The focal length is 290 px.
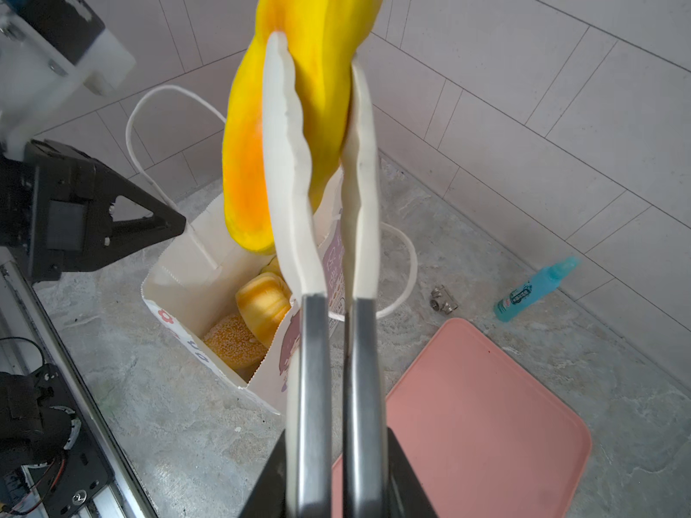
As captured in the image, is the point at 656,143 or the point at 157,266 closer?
the point at 157,266

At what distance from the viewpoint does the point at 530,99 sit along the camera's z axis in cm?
48.2

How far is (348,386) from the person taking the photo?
0.075 metres

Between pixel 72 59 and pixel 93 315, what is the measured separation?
42.8cm

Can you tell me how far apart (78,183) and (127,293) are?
377 millimetres

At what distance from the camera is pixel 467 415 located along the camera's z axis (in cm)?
44.4

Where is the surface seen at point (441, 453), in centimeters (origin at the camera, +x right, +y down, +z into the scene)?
(14.1, 26.9, 41.4)

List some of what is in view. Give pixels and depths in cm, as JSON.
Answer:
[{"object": "blue bottle", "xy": [533, 289], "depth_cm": 45.8}, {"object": "pink tray", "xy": [475, 426], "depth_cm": 43.8}, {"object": "small metal clip", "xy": [443, 300], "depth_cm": 52.1}]

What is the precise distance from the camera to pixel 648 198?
0.443m

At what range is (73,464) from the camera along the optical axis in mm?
356

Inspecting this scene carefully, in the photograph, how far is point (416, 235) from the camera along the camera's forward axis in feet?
2.013

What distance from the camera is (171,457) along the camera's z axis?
38.2cm

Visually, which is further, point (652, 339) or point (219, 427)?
point (652, 339)

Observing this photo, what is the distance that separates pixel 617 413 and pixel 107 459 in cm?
78.1

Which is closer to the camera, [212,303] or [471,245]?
[212,303]

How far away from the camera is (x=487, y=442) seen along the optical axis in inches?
16.86

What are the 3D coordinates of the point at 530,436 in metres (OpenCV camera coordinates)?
(0.283, 0.256, 0.439)

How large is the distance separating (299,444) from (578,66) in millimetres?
558
